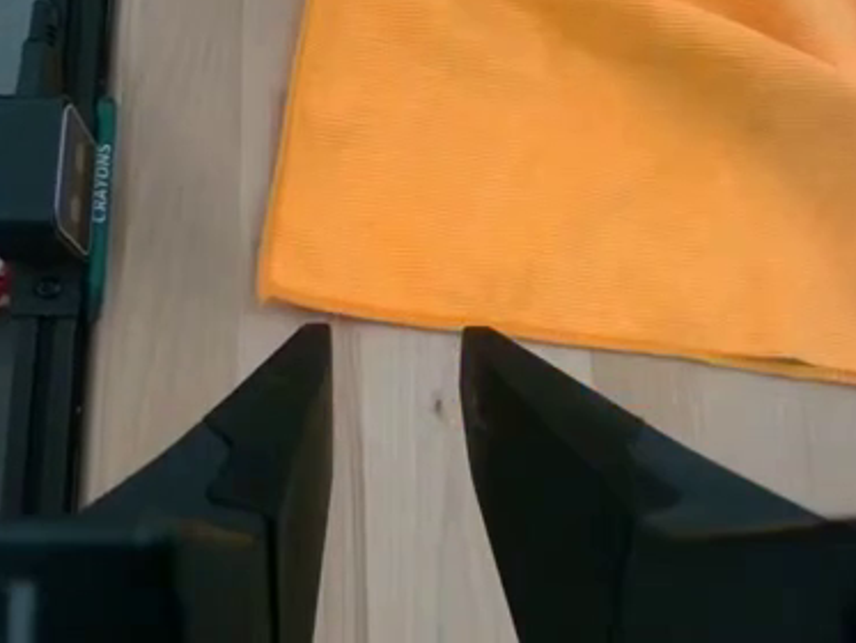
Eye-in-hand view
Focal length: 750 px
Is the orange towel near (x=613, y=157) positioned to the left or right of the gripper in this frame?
Right.

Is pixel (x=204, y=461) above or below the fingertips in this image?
Below.

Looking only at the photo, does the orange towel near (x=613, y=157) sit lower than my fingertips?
No.

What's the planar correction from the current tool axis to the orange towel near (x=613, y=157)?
Right by 10.8 cm, down by 3.0 cm.

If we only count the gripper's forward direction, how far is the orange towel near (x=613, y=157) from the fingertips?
22.4 cm.

